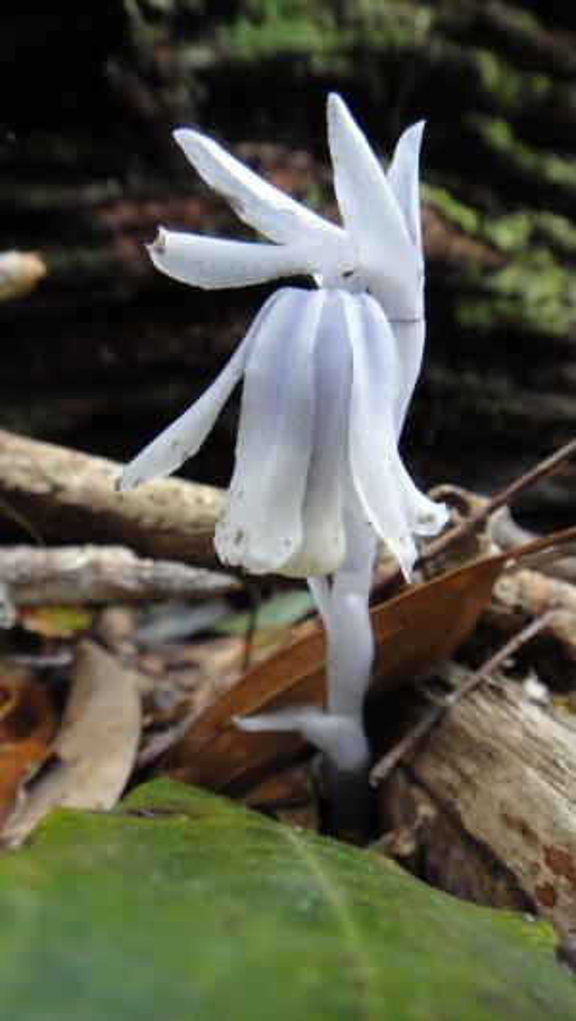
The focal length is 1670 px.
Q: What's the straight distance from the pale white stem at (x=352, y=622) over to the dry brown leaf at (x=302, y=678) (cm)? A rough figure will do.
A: 1 centimeter.
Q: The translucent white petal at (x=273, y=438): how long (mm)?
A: 17 millimeters.
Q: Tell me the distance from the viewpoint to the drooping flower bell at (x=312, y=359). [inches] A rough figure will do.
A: 4 inches.
